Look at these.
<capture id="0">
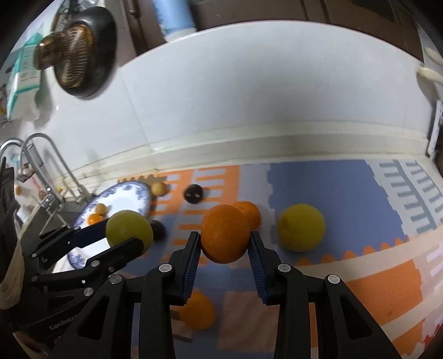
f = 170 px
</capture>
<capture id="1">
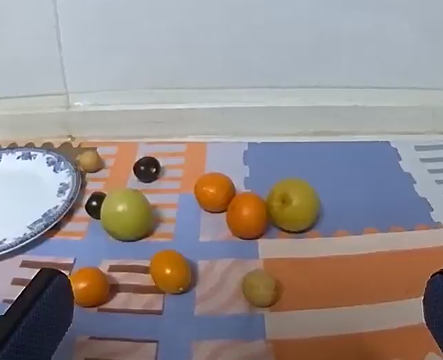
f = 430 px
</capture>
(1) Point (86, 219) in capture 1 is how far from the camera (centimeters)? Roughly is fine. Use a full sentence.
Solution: Measured from the camera, point (86, 219) in capture 1 is 41 centimeters away.
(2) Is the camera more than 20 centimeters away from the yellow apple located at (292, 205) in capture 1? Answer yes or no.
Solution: yes
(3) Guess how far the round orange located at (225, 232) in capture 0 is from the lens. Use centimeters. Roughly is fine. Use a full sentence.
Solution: The round orange located at (225, 232) in capture 0 appears at a camera distance of 10 centimeters.
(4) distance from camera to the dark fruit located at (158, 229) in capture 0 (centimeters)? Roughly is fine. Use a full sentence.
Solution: The distance between the lens and the dark fruit located at (158, 229) in capture 0 is 20 centimeters.
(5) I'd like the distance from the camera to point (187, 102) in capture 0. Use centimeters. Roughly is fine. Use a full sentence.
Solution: The depth of point (187, 102) in capture 0 is 27 centimeters.
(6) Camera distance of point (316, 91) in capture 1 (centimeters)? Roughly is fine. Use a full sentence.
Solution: The photo places point (316, 91) in capture 1 at a depth of 54 centimeters.
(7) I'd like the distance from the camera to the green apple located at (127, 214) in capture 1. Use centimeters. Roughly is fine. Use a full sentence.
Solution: As far as I can tell, the green apple located at (127, 214) in capture 1 is 37 centimeters from the camera.
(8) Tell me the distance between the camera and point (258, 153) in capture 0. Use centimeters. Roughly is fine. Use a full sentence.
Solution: The range from the camera to point (258, 153) in capture 0 is 30 centimeters.
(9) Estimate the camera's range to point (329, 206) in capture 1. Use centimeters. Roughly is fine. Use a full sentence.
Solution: Looking through the camera, point (329, 206) in capture 1 is about 42 centimeters away.
